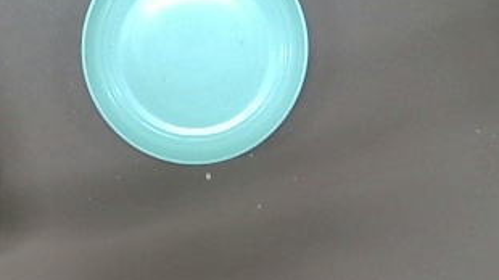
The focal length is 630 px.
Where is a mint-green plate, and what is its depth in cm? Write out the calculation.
Location: (195, 32)
Edge pixels: (82, 49), (308, 49)
Size in pixels = 308 - 82 = 226 px
Actual size: about 19.9 cm
Depth = focal length * actual size / size in pixels = 630 * 19.9 / 226 = 55.5 cm
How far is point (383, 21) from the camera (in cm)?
56.4
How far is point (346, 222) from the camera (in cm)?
61.6
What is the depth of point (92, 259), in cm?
62.6
